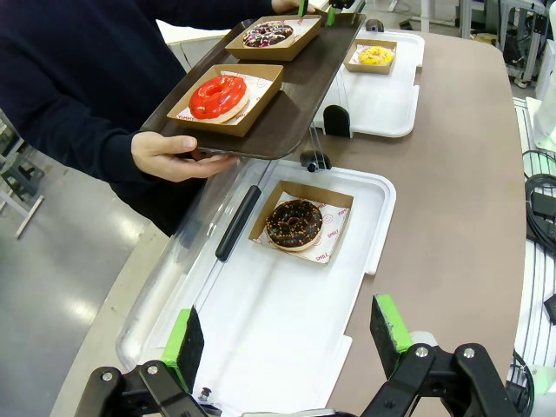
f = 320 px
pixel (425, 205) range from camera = 50.7 centimetres.
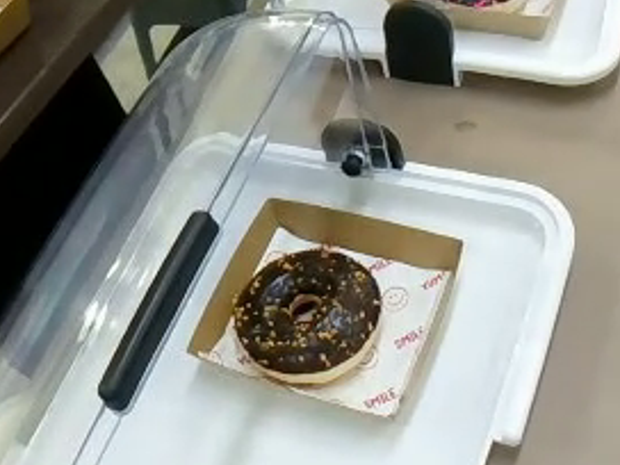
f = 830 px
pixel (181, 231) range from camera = 34.9 centimetres.
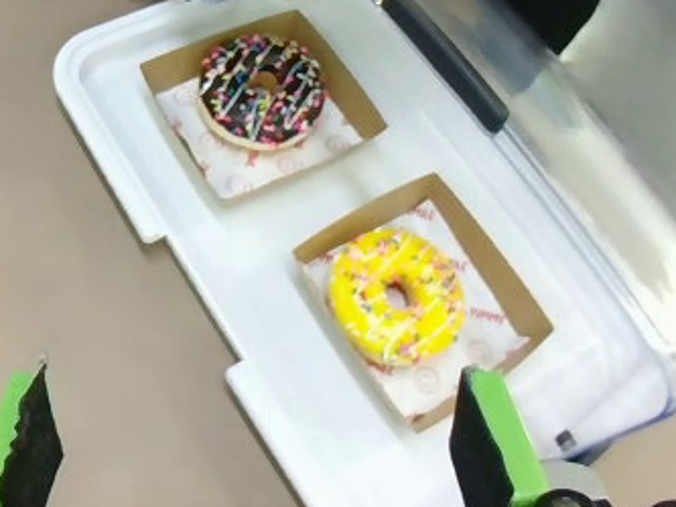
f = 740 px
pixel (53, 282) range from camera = 45.8 centimetres.
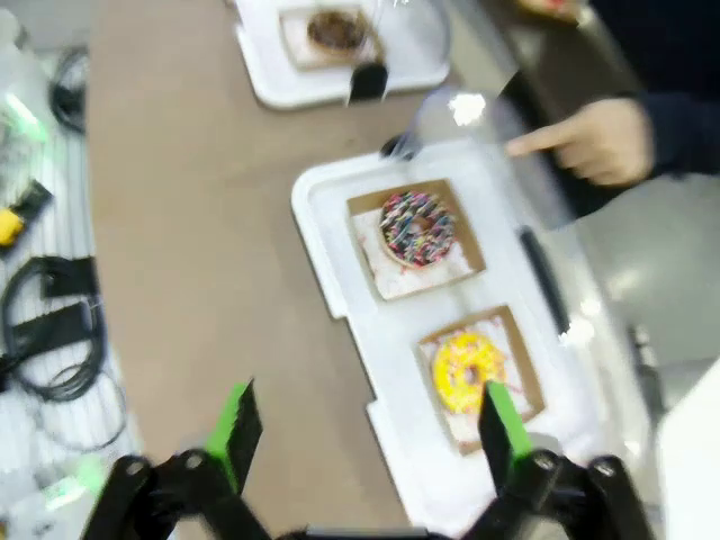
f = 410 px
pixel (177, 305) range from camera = 42.8 centimetres.
